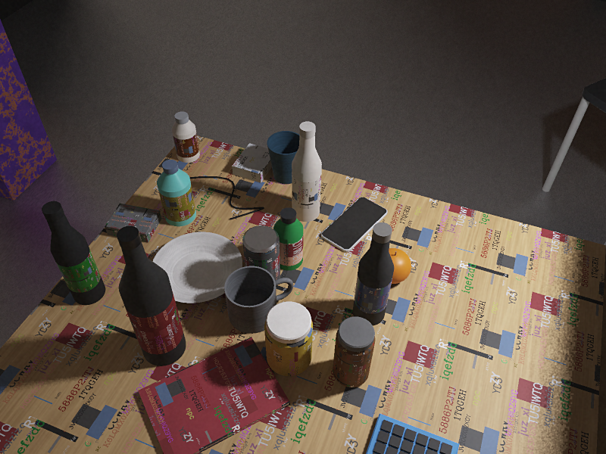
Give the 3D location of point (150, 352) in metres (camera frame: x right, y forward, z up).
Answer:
(-0.256, 0.955, -0.212)

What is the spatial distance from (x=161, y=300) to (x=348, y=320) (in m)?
0.291

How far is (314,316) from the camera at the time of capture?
105.6cm

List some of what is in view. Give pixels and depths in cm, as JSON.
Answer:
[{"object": "box", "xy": [253, 163], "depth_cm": 130.2}, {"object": "jar", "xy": [353, 351], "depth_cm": 87.4}]

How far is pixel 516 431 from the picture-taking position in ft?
2.993

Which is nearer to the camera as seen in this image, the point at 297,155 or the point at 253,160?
the point at 297,155

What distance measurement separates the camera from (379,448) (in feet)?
2.870

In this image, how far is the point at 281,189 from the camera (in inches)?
50.63

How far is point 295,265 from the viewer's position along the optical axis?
1.124 meters

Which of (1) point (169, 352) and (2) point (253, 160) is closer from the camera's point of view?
(1) point (169, 352)

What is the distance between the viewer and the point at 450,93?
8.832ft

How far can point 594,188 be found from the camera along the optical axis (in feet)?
7.405

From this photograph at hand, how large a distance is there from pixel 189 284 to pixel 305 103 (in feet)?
5.542

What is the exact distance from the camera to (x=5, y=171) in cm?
209.5

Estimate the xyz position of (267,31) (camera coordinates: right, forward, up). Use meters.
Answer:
(-0.190, 3.068, 1.056)

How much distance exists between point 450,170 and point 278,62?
3.554 feet

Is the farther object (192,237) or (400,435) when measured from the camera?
(192,237)

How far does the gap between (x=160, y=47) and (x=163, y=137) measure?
2.465 feet
